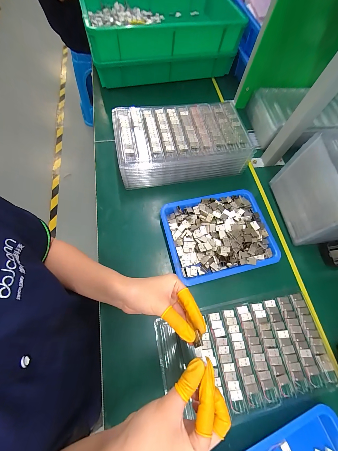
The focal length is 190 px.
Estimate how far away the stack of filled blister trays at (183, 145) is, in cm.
44.9
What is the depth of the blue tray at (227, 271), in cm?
38.9
